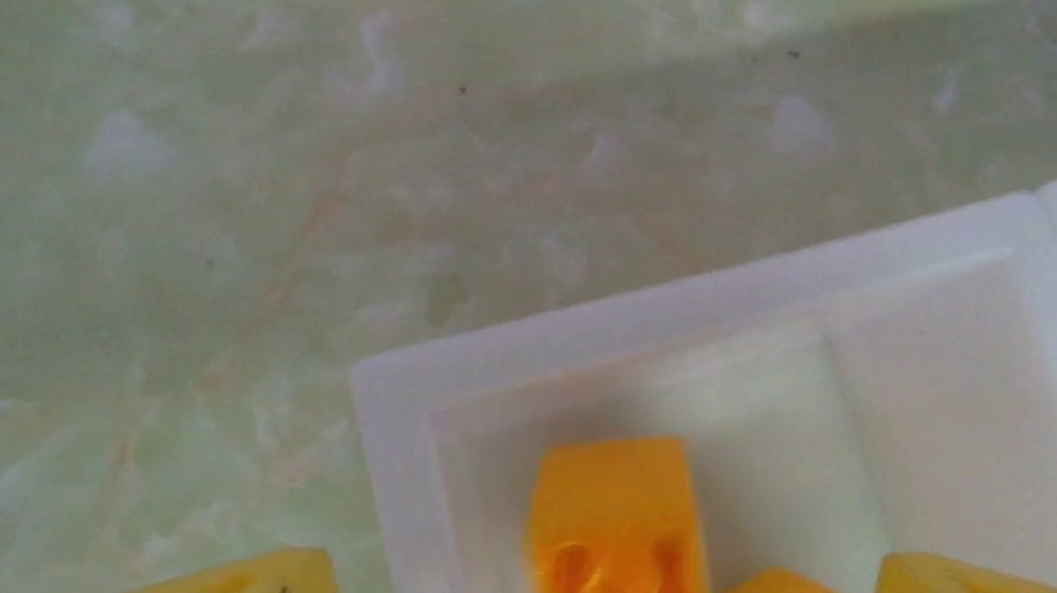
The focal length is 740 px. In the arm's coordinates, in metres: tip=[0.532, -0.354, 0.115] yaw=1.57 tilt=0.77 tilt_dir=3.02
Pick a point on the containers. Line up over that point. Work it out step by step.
Containers: at (401, 427)
Spot straight below the gripper: (571, 527)
Offset right in the picture ≈ -0.029 m
Offset up in the picture ≈ 0.015 m
Picture right, in the arm's axes = (cos(yaw), sin(yaw)) = (cos(1.57), sin(1.57)) = (0.001, 1.000)
Picture up, in the arm's axes = (-sin(yaw), cos(yaw)) = (-1.000, 0.001)
Move = offset right × picture right + offset up × picture up = -0.029 × (0.001, 1.000) + 0.015 × (-1.000, 0.001) = (-0.015, -0.029) m
Goal = tip + move = (0.532, -0.354) + (-0.015, -0.029) = (0.517, -0.383) m
Distance to move = √((-0.015)² + (-0.029)²) = 0.033 m
Already lined up (within 0.02 m)? 0.033 ≥ 0.02, so no
